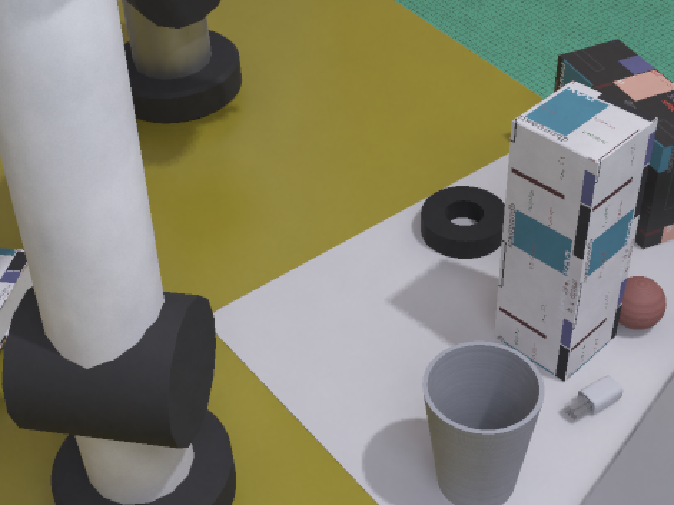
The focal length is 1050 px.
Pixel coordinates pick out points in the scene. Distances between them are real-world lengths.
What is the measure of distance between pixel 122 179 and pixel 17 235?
42.0 centimetres

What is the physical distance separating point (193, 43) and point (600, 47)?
37.5cm

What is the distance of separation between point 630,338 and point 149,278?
389 mm

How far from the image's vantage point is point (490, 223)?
2.783 feet

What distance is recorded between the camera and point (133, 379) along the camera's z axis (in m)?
0.560

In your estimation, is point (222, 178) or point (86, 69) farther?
point (222, 178)

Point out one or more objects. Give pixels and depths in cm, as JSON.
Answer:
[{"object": "ball", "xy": [641, 304], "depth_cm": 75.4}, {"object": "plug", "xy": [594, 398], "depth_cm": 71.7}, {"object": "box", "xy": [570, 225], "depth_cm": 65.9}]

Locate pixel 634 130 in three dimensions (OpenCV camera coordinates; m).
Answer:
(0.181, -0.074, 0.636)

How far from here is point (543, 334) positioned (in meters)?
0.736

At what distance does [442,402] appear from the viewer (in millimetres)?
666

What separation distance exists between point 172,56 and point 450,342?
1.331 ft

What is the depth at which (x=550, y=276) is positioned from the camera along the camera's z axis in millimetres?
699

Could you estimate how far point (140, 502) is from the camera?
25.34 inches

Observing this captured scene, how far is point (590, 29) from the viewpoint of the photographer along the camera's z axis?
96.64 inches

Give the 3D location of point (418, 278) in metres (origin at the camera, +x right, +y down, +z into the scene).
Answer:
(0.065, 0.020, 0.832)

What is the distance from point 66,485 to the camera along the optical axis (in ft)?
2.152
